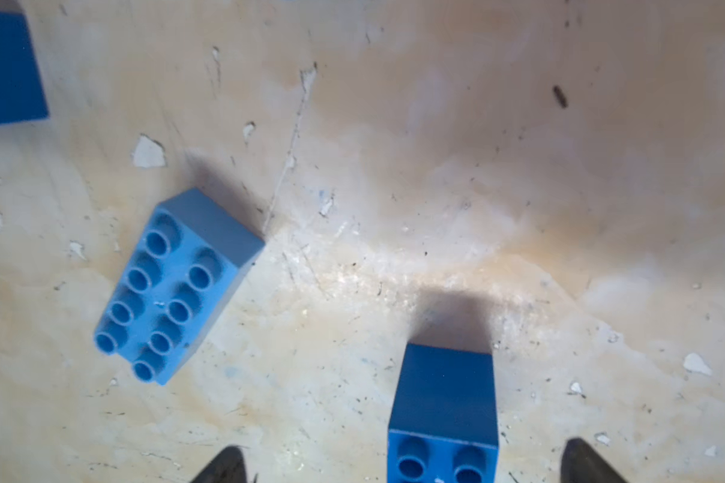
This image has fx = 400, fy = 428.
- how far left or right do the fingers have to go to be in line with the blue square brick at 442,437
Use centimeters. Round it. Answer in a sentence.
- To be in line with the blue square brick at 442,437, the fingertips should slide 1 cm right.
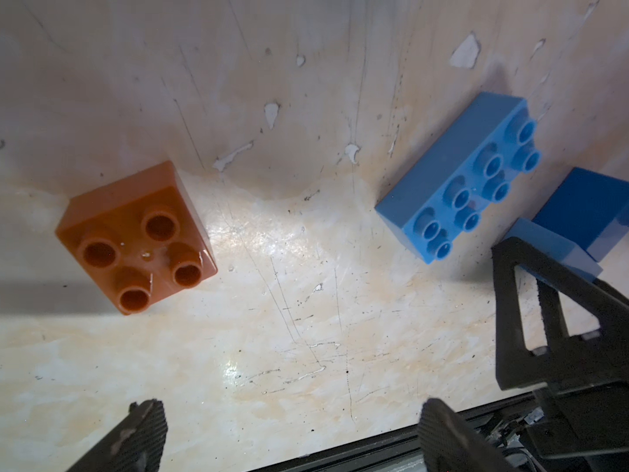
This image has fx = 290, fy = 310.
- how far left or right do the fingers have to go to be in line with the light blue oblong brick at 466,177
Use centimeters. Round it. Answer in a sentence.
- To be in line with the light blue oblong brick at 466,177, the fingertips should slide 7 cm right.
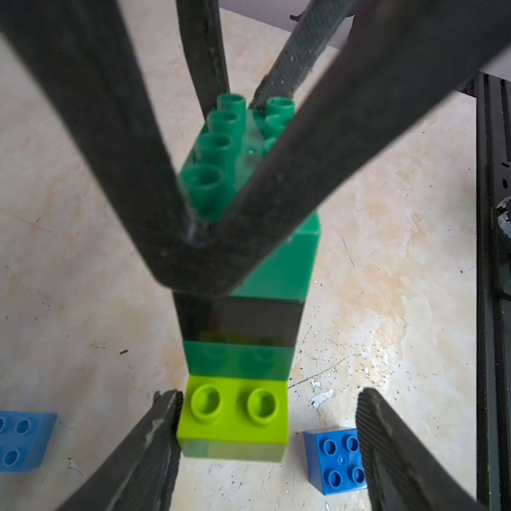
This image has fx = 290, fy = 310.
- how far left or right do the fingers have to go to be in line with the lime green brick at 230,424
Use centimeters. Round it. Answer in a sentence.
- To be in line with the lime green brick at 230,424, the fingertips should slide 1 cm left.
